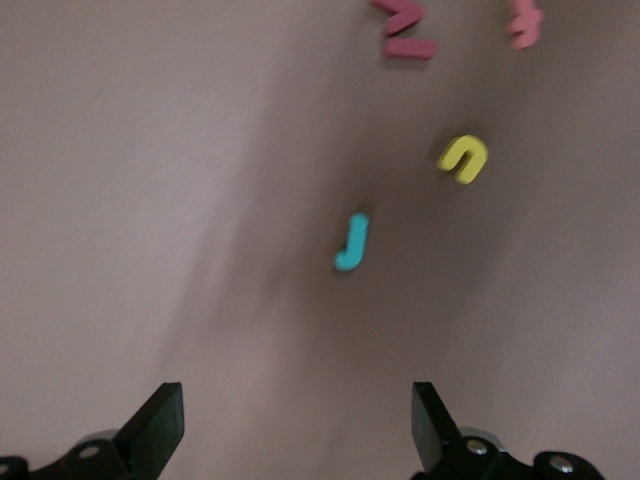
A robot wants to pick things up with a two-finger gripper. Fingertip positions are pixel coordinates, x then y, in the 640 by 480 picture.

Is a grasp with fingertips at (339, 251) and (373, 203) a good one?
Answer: No

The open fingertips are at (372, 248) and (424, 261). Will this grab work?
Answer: No

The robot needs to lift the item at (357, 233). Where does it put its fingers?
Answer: [[325, 231], [378, 251]]

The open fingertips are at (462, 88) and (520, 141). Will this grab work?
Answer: No

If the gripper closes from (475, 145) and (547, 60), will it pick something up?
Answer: No

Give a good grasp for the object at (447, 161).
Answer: [[433, 136], [489, 179]]

